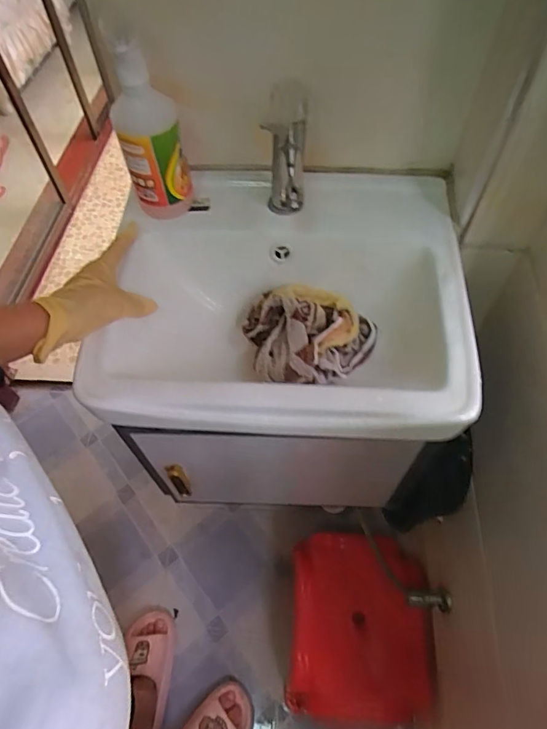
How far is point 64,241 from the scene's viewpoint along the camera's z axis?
6.842 feet

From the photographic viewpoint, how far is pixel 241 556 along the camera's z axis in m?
1.245

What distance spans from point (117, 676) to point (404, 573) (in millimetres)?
864

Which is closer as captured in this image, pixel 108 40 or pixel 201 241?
pixel 108 40

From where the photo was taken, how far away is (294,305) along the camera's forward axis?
567 mm

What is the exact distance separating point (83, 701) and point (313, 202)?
57.6 cm

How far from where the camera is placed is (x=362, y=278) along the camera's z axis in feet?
1.995

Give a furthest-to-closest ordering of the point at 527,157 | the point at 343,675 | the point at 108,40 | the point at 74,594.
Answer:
the point at 343,675 > the point at 527,157 > the point at 108,40 > the point at 74,594

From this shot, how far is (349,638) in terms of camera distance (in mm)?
928

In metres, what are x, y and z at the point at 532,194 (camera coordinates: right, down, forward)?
(0.306, -0.201, 0.546)

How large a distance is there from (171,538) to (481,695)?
0.795 m

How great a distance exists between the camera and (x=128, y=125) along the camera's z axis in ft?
1.762

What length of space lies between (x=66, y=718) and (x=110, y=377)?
355mm

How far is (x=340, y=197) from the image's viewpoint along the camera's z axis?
2.067ft

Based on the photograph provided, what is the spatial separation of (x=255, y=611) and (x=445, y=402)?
93.9 cm

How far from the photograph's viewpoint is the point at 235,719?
101.0 centimetres

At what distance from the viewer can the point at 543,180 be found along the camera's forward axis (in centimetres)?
52.8

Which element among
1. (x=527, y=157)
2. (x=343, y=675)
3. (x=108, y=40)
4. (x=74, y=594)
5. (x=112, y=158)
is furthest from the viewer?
(x=112, y=158)

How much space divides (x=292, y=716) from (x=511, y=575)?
24.47 inches

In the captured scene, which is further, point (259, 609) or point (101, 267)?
point (259, 609)

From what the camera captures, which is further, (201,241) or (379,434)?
(201,241)

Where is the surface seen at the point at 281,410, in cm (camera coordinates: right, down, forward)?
(0.9, 4.7, 47.7)

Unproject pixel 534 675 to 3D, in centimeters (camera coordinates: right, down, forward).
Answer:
(43.3, 51.7, 76.8)
